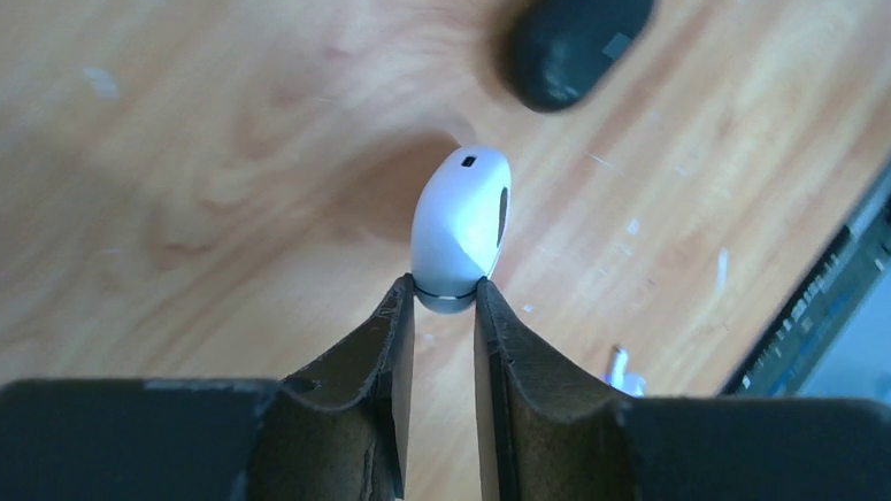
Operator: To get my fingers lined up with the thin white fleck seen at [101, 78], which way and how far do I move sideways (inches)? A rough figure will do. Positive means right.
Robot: -3
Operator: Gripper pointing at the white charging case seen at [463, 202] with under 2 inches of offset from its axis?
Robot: Yes.
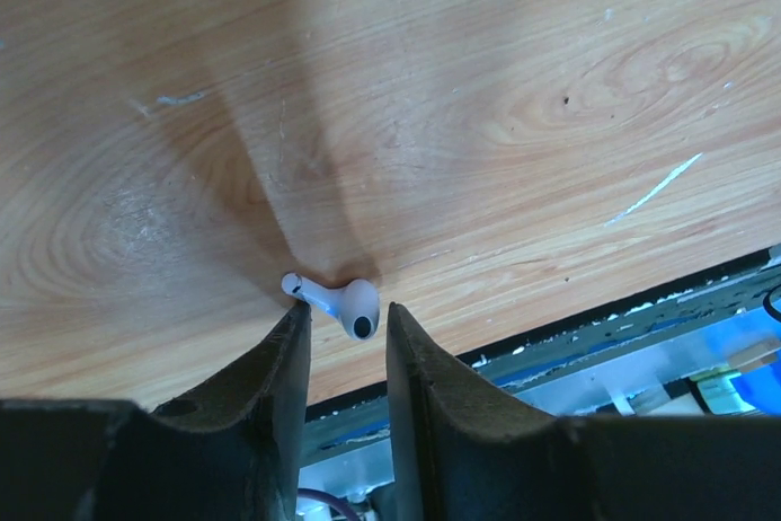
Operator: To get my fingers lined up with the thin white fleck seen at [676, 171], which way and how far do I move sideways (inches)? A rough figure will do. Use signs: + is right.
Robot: +4
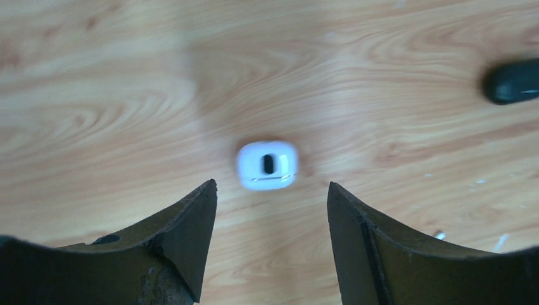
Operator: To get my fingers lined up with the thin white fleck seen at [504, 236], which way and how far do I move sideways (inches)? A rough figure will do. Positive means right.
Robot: +12
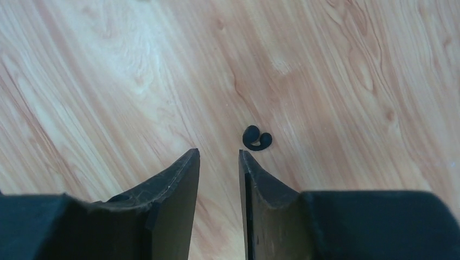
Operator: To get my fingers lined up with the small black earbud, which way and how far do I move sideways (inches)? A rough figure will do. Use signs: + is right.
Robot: +1
